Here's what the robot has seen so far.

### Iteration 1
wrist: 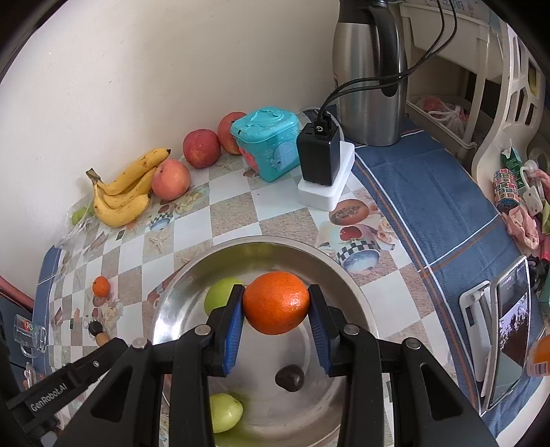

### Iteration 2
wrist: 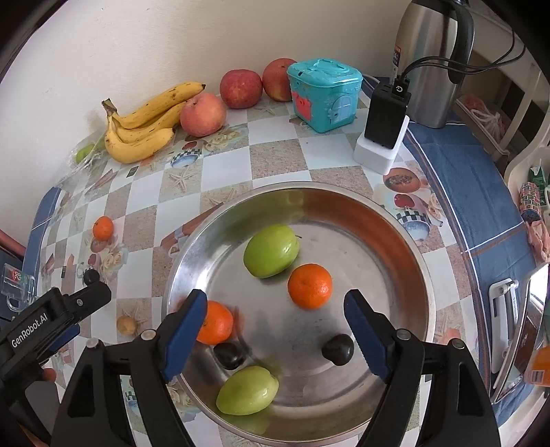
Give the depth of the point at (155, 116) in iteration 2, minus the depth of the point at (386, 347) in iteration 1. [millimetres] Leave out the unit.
221

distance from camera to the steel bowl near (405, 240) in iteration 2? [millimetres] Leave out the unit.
152

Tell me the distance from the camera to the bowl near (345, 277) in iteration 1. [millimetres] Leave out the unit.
177

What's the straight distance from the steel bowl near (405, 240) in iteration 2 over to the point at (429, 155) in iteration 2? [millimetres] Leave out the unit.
172

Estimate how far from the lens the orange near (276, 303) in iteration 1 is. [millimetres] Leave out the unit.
95

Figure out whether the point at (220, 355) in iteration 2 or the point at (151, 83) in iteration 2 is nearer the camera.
point at (220, 355) in iteration 2

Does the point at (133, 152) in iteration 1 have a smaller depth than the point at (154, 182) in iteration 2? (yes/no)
no

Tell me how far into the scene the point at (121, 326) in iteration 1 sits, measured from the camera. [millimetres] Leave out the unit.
235

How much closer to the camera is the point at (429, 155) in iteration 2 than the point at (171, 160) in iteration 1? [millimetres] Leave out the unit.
90

